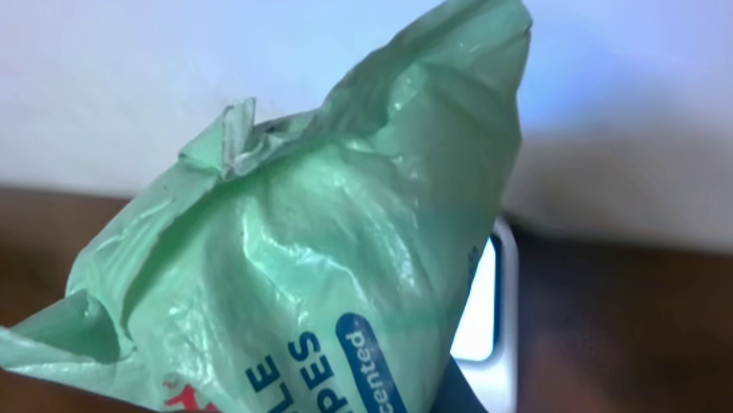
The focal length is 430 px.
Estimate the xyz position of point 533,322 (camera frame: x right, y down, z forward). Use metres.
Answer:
(0.125, 0.087, 0.329)

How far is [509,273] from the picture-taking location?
11.58 inches

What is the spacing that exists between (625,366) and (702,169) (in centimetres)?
13.9

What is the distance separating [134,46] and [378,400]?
333 mm

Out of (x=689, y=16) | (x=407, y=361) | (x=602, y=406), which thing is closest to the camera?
(x=407, y=361)

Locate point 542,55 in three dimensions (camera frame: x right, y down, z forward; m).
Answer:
(0.086, -0.074, 0.215)

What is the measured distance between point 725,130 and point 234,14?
0.925ft

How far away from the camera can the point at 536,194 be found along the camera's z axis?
0.312m

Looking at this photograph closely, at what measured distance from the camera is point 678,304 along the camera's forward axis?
0.314 meters

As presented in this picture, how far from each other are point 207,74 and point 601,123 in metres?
0.261

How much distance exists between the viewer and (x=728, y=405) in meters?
0.276

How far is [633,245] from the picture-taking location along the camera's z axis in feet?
1.118

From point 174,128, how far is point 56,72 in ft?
0.349

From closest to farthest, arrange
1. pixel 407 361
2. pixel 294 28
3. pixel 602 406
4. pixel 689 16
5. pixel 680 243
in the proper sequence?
pixel 407 361
pixel 689 16
pixel 294 28
pixel 602 406
pixel 680 243

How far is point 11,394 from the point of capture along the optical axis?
1.300 feet

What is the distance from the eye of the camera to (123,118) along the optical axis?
1.261 feet

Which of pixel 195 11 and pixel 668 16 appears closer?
pixel 668 16

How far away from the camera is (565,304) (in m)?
0.331

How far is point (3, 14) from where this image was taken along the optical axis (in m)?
0.313

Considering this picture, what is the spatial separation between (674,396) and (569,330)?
70 millimetres

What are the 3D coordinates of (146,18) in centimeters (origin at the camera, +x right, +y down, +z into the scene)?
(-14.9, -12.8, 28.5)

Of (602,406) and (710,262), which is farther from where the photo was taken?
(710,262)

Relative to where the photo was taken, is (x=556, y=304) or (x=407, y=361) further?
(x=556, y=304)
